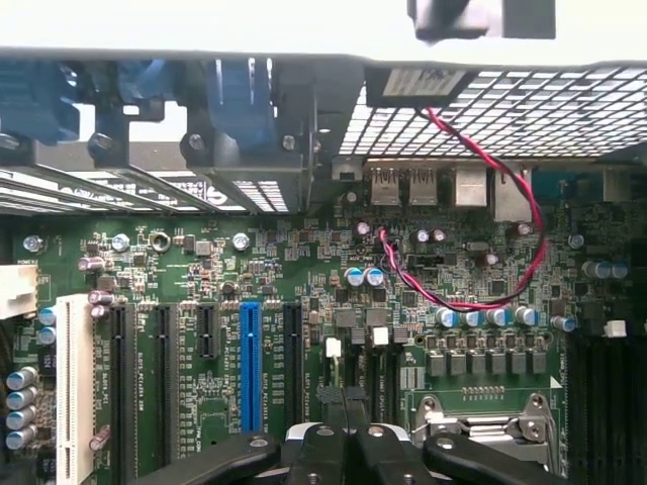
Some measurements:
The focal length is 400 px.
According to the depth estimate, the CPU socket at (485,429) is 196 mm from the camera.
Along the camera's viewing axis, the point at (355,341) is 179 mm out.
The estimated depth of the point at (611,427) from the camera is 202 mm.
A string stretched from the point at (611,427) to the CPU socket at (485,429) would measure 67 mm.
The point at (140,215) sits 195 mm from the camera.
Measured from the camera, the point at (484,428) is 197 mm away.
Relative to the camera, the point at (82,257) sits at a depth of 194 mm.
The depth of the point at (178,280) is 196 mm.
